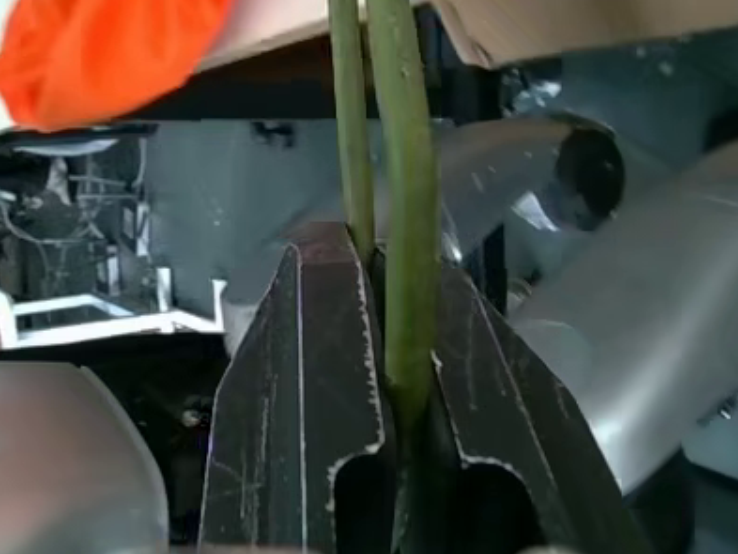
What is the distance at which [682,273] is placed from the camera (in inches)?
13.50

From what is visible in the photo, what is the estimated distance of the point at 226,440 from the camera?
0.06 metres

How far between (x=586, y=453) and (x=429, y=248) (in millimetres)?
21

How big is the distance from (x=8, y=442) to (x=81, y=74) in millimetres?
159

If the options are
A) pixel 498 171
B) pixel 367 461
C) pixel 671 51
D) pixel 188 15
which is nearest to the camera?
pixel 367 461

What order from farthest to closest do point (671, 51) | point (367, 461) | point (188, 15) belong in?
point (671, 51) → point (188, 15) → point (367, 461)

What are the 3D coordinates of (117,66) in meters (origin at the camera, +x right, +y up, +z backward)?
(-0.107, 0.089, -0.301)

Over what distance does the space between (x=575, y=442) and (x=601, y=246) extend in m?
0.33

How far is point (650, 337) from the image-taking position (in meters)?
0.33

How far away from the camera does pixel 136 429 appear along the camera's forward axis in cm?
29.2

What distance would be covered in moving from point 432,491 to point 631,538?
0.02 m

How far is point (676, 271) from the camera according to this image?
34.4 centimetres

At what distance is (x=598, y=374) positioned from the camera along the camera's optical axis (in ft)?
1.08

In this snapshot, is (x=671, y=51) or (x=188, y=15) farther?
(x=671, y=51)

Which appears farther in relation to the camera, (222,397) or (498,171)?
(498,171)

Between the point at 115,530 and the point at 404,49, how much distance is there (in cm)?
23.3

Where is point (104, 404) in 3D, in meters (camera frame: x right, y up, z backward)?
(-0.107, -0.051, -0.298)

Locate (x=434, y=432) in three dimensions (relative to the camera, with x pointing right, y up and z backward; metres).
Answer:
(0.005, -0.013, -0.064)

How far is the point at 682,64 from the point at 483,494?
2.963 feet

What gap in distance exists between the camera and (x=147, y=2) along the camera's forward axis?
272mm

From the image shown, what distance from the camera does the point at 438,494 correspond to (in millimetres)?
64

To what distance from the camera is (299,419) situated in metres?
0.06

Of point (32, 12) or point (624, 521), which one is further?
point (32, 12)
